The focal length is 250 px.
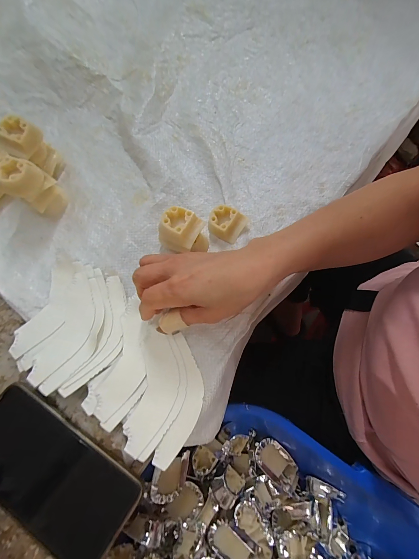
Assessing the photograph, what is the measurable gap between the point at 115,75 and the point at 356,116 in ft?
1.213

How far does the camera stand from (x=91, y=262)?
0.307 meters

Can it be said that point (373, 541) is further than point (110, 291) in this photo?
Yes

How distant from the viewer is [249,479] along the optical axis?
1.082 feet

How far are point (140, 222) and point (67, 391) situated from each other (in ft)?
0.645

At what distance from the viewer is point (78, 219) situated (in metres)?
0.333

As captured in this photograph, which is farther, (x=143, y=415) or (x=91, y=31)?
(x=91, y=31)

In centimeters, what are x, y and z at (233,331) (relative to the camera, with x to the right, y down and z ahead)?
(2.6, 5.7, 26.6)

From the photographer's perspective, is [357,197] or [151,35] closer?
[357,197]

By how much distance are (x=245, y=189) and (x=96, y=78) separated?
282 millimetres

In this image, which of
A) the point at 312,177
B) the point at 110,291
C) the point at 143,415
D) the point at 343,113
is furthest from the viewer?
the point at 343,113

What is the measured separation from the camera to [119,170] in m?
0.360

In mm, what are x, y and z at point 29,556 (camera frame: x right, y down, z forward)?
(-148, 231, 211)

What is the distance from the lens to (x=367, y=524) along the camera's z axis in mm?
346

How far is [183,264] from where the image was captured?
0.721 feet

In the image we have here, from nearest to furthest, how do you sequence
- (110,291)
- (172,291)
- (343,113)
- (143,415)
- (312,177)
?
(172,291) → (143,415) → (110,291) → (312,177) → (343,113)

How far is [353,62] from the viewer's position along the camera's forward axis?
42.7 centimetres

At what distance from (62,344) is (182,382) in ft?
0.424

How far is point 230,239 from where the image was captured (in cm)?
30.0

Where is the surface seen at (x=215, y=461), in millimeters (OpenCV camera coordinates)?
(9, 226, 301)

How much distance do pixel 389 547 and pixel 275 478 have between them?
0.236m

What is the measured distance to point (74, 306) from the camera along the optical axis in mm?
286

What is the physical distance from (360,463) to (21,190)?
0.511m
